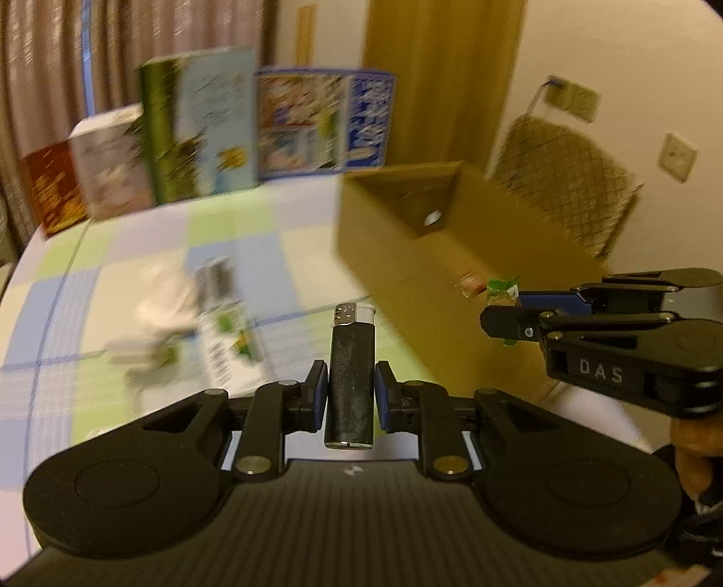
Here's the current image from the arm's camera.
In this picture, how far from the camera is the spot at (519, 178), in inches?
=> 32.8 inches.
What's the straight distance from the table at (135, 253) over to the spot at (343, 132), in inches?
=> 17.8 inches.
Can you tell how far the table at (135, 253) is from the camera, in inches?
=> 17.4 inches.
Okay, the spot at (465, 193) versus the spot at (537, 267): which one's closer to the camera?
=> The spot at (537, 267).
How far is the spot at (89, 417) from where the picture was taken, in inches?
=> 9.8 inches.
